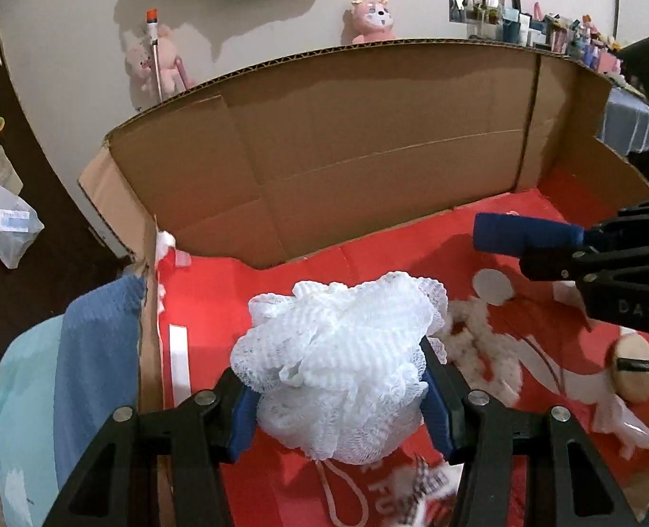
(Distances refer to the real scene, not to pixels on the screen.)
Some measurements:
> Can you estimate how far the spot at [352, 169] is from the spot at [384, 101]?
4.7 cm.
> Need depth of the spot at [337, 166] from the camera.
17.0 cm.
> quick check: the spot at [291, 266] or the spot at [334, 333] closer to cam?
The spot at [334, 333].
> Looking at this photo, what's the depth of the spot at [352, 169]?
17.5 cm.
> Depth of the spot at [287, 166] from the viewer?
16.0 cm.
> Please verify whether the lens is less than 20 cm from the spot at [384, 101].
Yep.
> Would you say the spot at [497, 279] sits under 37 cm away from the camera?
Yep.
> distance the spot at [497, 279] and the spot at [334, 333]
14.9 cm.
